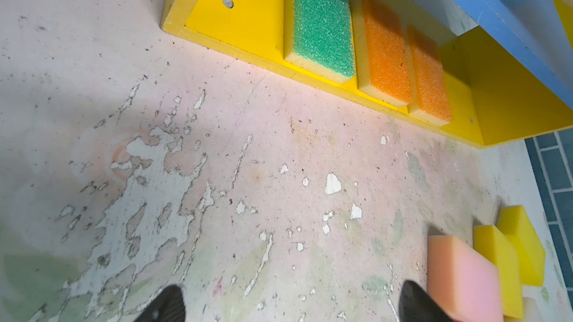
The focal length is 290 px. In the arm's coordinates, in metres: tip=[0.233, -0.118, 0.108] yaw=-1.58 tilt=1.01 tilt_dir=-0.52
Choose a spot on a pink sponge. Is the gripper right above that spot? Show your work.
Pink sponge: pixel (461, 277)
Going straight down, the gripper lands at: (178, 275)
Error right in the image ≈ 0.277 m
Error up in the image ≈ -0.014 m
Image right, in the arm's axes = (cos(yaw), sin(yaw)) = (cos(-1.58), sin(-1.58)) = (-0.009, -1.000)
Image up, in the arm's axes = (-sin(yaw), cos(yaw)) = (1.000, -0.009)
Move = error right * image right + error up * image up = 0.277 * (-0.009, -1.000) + (-0.014) * (1.000, -0.009) = (-0.016, -0.277) m
New position = tip + move = (0.233, -0.118) + (-0.016, -0.277) = (0.217, -0.395) m
Distance to move = sqrt((-0.016)^2 + (-0.277)^2) = 0.277 m
Lined up (within 0.02 m)? 0.277 >= 0.02, so no
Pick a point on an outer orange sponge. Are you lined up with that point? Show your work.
Outer orange sponge: pixel (375, 22)
Going straight down, the gripper lands at: (178, 275)
Error right in the image ≈ 0.171 m
Error up in the image ≈ 0.229 m
Image right, in the arm's axes = (cos(yaw), sin(yaw)) = (cos(-1.58), sin(-1.58)) = (-0.009, -1.000)
Image up, in the arm's axes = (-sin(yaw), cos(yaw)) = (1.000, -0.009)
Move = error right * image right + error up * image up = 0.171 * (-0.009, -1.000) + 0.229 * (1.000, -0.009) = (0.227, -0.173) m
New position = tip + move = (0.233, -0.118) + (0.227, -0.173) = (0.460, -0.291) m
Distance to move = sqrt(0.227^2 + (-0.173)^2) = 0.285 m
Lined up (within 0.02 m)? 0.285 >= 0.02, so no
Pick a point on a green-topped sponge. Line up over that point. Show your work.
Green-topped sponge: pixel (318, 47)
Going straight down, the gripper lands at: (178, 275)
Error right in the image ≈ 0.084 m
Error up in the image ≈ 0.164 m
Image right, in the arm's axes = (cos(yaw), sin(yaw)) = (cos(-1.58), sin(-1.58)) = (-0.009, -1.000)
Image up, in the arm's axes = (-sin(yaw), cos(yaw)) = (1.000, -0.009)
Move = error right * image right + error up * image up = 0.084 * (-0.009, -1.000) + 0.164 * (1.000, -0.009) = (0.163, -0.085) m
New position = tip + move = (0.233, -0.118) + (0.163, -0.085) = (0.396, -0.203) m
Distance to move = sqrt(0.163^2 + (-0.085)^2) = 0.184 m
Already lined up (within 0.02 m)? 0.184 >= 0.02, so no
